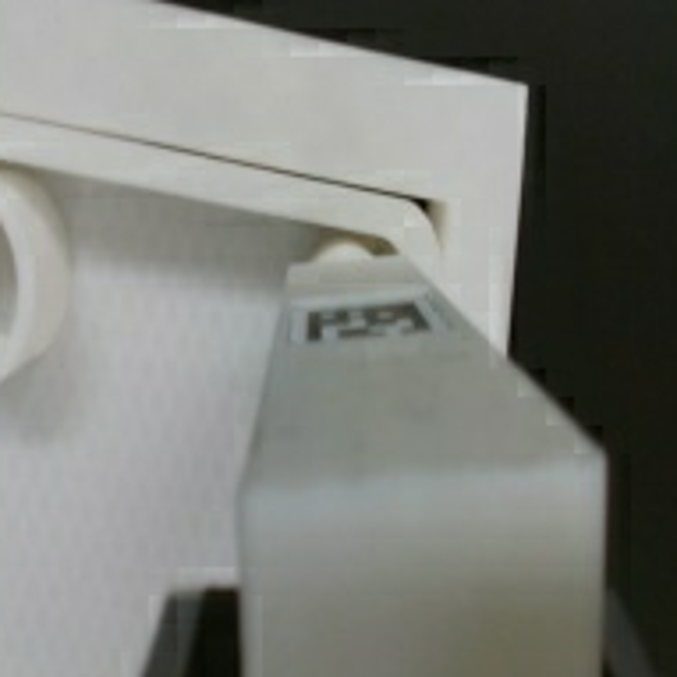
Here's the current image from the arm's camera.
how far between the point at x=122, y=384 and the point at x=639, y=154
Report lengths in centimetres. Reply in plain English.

~18 cm

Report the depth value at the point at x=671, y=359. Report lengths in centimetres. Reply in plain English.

19 cm, roughly.

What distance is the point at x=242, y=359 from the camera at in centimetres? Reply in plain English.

Close to 18 cm.

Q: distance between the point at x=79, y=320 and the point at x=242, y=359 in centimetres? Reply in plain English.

That's roughly 5 cm.

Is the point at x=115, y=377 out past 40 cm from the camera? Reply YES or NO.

NO

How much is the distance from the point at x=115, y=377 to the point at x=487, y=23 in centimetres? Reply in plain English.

About 14 cm.

